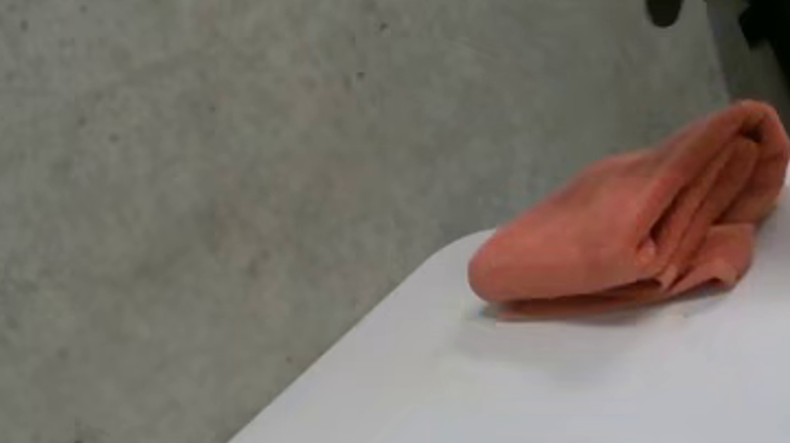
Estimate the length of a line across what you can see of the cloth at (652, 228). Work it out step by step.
Actual size ~ 24.5 cm
Endpoints: (485, 299), (787, 172)
Apparent size = sqrt((787 - 485)**2 + (299 - 172)**2) = 328 px
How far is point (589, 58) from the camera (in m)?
1.292
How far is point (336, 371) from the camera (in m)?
0.744
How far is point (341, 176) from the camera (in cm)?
87.0
